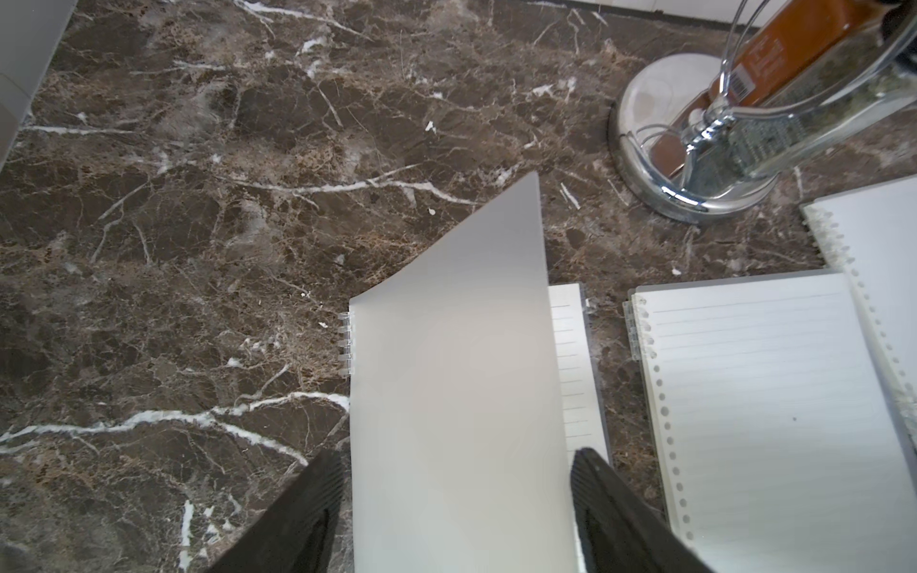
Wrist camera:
* **alignment offset from the gripper axis to the large lined notebook at (788, 482):** 24 cm to the right / 13 cm down
* **the large lined notebook at (788, 482) camera range:** 23 cm
